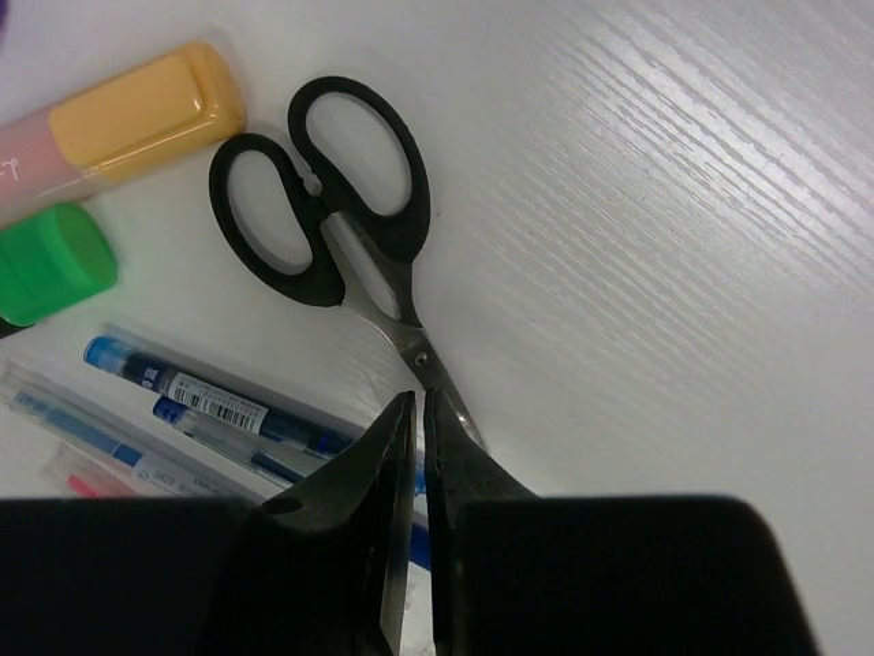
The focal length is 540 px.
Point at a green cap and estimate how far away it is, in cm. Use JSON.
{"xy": [56, 256], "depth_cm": 14.4}
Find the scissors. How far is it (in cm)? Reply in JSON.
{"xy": [392, 239], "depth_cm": 14.8}
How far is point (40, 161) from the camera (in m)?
0.139
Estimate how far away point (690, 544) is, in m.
0.032
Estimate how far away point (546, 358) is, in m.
0.157
